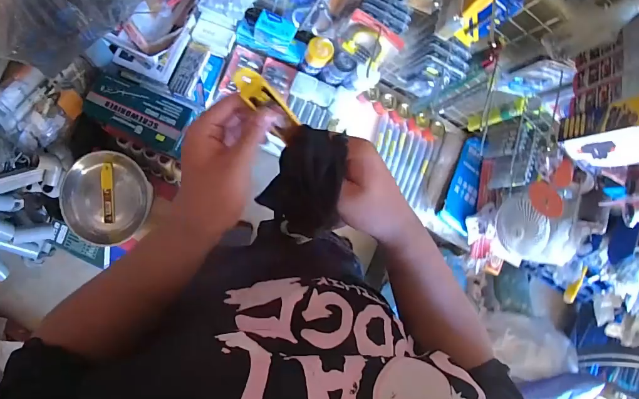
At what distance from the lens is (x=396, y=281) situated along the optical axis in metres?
0.404

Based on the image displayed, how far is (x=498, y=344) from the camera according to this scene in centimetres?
127.9

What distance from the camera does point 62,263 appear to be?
1401 mm

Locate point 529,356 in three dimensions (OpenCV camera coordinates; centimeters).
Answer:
(87.2, 60.5, 128.1)

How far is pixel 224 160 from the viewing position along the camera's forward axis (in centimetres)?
32.5

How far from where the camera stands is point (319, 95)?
1.069 m

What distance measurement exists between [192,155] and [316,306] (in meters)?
0.173

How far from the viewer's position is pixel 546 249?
3.639ft

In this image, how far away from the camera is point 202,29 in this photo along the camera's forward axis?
972 mm

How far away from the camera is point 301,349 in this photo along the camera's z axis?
270mm

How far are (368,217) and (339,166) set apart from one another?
0.185 feet

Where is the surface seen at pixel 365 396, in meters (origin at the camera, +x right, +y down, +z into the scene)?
(0.038, 0.134, 0.241)

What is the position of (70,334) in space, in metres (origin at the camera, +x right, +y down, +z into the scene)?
(-0.224, 0.133, 0.290)

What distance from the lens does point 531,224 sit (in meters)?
1.033
